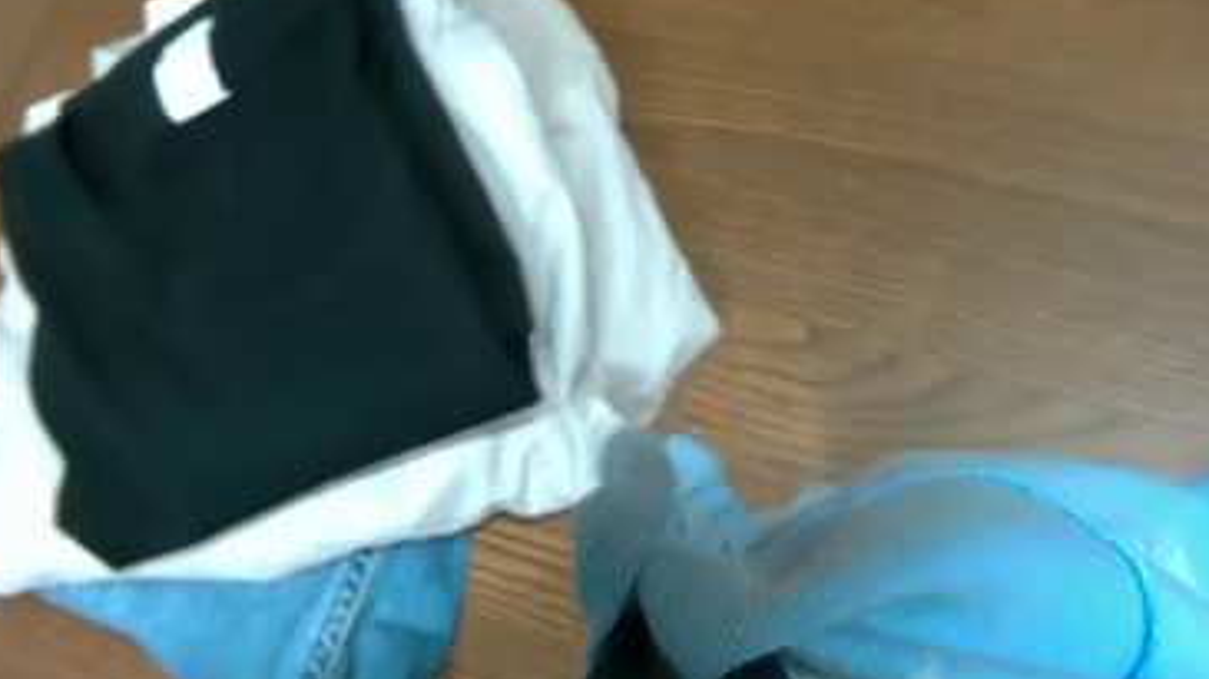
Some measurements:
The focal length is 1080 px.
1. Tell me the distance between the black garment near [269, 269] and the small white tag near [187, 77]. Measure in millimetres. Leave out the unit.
81
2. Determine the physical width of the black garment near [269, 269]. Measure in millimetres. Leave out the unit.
176
